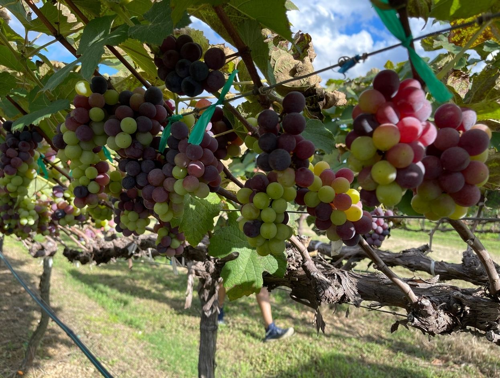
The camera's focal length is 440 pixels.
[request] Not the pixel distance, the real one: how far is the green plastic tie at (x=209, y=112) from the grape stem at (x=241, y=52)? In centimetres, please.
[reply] 8.7
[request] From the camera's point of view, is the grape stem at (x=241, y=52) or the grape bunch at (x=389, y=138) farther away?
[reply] grape stem
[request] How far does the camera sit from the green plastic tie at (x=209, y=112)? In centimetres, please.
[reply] 52.6
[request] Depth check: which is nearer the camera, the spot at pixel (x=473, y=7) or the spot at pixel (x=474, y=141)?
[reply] spot at pixel (x=474, y=141)
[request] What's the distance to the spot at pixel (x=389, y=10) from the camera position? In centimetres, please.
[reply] 36.6
